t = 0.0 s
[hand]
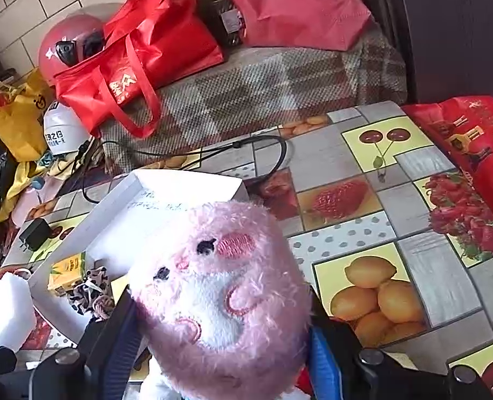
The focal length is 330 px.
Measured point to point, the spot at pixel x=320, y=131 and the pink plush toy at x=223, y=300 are 0.522 metres apart.
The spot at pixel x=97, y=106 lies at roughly 0.694 metres from the camera.
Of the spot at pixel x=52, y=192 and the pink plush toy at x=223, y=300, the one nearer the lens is the pink plush toy at x=223, y=300.
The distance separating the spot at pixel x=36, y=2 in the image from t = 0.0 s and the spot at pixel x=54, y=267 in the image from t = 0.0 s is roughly 0.946 metres.
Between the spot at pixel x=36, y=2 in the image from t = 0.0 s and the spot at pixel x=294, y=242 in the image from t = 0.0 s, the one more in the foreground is the spot at pixel x=294, y=242 in the image from t = 0.0 s.
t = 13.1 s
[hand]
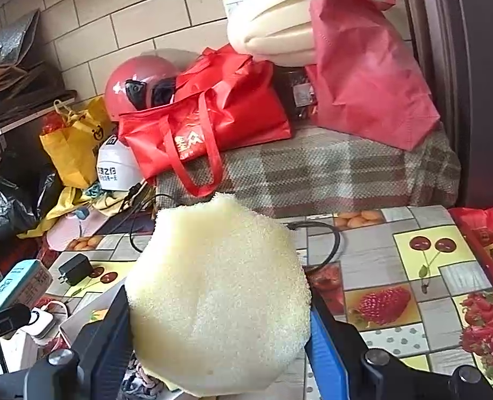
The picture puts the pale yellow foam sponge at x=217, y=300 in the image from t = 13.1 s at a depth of 0.105 metres.
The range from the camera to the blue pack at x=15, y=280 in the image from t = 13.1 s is 0.221 metres.
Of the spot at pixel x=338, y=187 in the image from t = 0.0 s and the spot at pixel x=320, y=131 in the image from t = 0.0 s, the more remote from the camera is the spot at pixel x=320, y=131 in the image from t = 0.0 s.
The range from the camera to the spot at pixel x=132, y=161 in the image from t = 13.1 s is 0.917 metres.
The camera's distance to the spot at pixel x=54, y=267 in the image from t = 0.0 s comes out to 0.450 metres.
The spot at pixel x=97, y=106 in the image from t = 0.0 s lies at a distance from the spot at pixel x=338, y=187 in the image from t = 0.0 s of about 0.563 metres.
